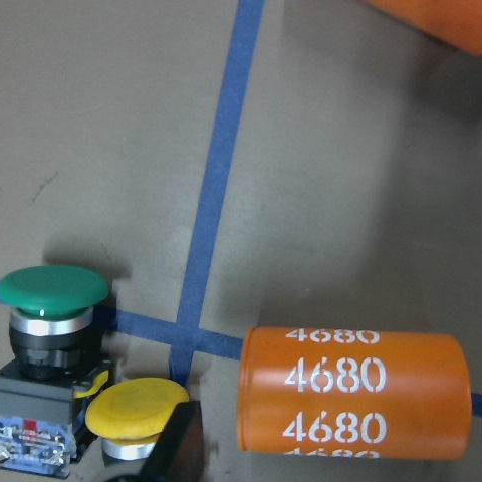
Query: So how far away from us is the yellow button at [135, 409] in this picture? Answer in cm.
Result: 17.8
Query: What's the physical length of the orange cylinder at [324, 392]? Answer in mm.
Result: 79
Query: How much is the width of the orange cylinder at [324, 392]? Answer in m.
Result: 0.044
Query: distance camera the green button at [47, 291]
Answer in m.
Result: 0.169
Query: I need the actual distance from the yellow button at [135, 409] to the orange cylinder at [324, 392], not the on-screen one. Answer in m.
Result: 0.075
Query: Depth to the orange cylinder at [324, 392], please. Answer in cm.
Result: 15.9
